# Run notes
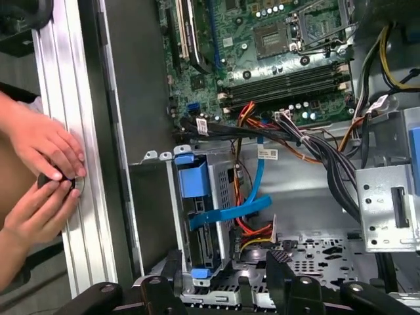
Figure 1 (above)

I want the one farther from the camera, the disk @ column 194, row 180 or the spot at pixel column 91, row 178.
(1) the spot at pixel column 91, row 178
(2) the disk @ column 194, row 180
1

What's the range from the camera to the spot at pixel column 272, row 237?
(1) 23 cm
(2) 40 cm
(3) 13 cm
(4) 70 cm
1

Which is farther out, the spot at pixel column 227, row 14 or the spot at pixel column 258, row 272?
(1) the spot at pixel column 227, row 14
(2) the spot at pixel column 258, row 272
1

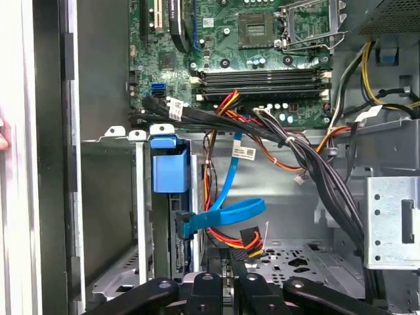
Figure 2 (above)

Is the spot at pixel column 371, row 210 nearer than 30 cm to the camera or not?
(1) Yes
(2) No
1

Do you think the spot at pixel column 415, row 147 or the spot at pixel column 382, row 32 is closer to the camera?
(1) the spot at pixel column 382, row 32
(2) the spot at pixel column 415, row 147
2

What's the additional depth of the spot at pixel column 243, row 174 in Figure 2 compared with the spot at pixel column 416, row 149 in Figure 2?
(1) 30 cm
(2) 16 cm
2

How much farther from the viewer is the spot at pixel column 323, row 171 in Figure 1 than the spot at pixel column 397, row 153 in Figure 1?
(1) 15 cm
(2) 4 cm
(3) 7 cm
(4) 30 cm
1

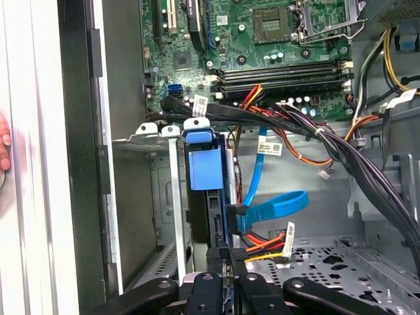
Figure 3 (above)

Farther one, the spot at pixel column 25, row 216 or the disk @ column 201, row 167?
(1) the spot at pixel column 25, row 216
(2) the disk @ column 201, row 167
1

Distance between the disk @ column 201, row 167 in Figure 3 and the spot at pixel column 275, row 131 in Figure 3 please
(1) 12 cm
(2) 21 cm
1

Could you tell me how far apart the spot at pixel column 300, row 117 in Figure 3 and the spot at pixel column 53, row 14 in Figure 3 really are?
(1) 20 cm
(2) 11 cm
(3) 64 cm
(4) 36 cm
4

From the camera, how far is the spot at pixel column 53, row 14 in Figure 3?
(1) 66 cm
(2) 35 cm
2

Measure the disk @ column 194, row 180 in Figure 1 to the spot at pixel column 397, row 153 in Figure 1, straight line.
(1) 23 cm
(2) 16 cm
2

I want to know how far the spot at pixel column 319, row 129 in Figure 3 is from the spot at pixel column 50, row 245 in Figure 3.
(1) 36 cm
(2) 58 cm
1

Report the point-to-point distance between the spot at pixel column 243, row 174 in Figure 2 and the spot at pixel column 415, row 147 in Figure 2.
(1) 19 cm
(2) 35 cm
1

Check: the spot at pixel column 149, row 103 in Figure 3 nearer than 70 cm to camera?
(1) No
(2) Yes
2

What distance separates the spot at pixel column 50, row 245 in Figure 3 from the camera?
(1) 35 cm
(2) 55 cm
1

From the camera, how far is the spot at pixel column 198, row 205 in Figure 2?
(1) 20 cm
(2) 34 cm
1

